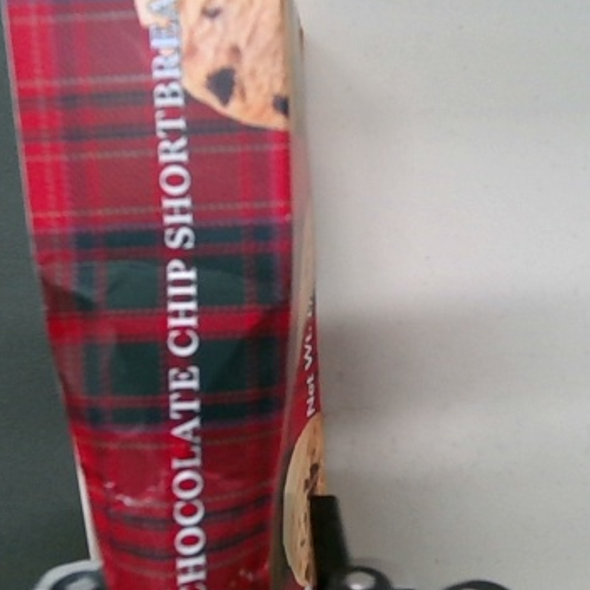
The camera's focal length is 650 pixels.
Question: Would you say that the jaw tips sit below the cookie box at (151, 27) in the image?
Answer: yes

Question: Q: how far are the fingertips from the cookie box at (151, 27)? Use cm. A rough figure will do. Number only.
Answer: 12

